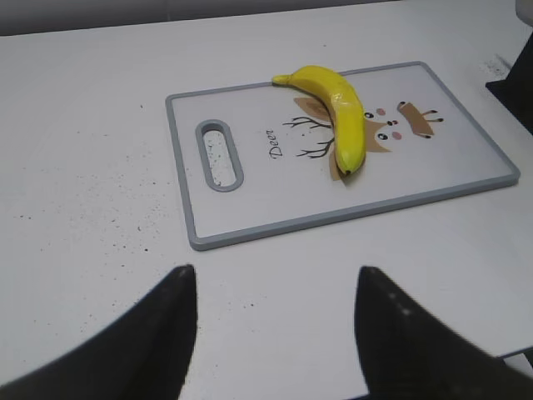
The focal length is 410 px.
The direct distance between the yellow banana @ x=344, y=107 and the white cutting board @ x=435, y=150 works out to 12.0 cm.
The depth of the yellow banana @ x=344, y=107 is 47.5 cm.
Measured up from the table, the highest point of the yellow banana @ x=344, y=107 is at 3.9 cm.
